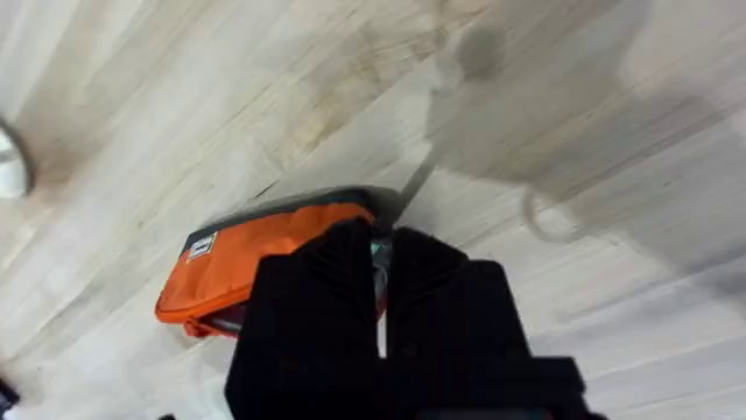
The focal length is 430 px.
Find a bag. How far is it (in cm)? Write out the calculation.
Location: (205, 292)
Edge pixels: (169, 322), (320, 196)
Size in the image = √((320 − 169)² + (322 − 196)²) = 197 px
Physical size ≈ 16.1 cm
Distance from the camera = focal length × physical size / size in the image = 430 × 16.1 / 197 = 35.1 cm
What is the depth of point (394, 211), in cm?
34.8
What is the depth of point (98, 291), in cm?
53.6
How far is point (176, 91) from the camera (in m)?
0.378
